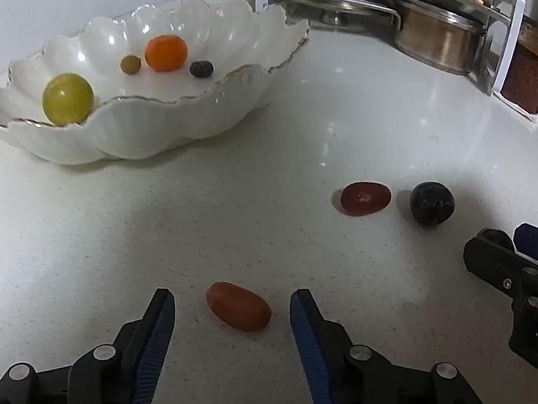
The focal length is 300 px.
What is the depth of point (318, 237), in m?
0.157
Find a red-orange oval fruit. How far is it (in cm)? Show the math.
Position in the image: (238, 313)
Edges: (206, 291), (268, 322)
Apparent size = √((268 - 206)² + (322 - 291)²) = 69 px
Actual size ≈ 3.0 cm
Depth = focal length · actual size / apparent size = 300 · 3.0 / 69 = 13.0 cm
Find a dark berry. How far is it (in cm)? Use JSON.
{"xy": [201, 68], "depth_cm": 25.9}
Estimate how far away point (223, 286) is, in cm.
12.9
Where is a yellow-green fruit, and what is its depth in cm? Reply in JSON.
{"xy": [67, 99], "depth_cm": 20.8}
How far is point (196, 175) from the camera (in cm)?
19.1
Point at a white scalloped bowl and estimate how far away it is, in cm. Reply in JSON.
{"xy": [137, 116], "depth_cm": 13.4}
